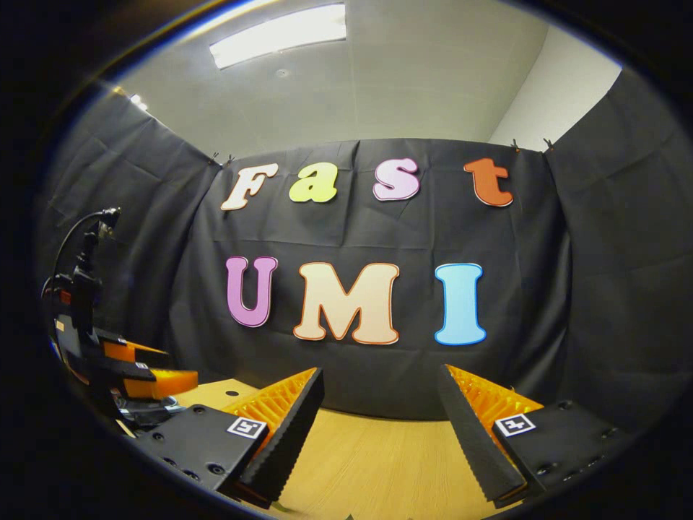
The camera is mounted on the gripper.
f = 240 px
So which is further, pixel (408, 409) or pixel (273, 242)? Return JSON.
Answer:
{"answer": "pixel (273, 242)"}
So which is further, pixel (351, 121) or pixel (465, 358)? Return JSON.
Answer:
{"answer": "pixel (351, 121)"}
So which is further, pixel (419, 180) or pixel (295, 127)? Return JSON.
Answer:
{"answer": "pixel (295, 127)"}
